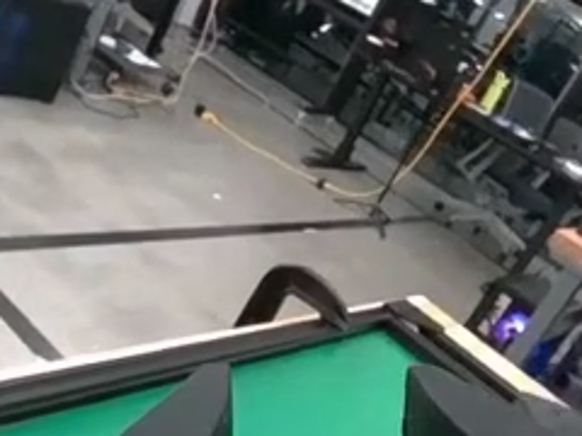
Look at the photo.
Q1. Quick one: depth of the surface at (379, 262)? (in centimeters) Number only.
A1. 365.2

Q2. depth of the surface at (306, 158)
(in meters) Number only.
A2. 4.613

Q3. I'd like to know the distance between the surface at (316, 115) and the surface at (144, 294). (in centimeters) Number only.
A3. 317.3

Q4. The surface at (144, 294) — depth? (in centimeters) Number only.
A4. 238.4

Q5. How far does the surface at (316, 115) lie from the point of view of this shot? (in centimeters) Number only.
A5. 535.8

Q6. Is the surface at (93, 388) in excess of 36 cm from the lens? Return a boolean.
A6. True

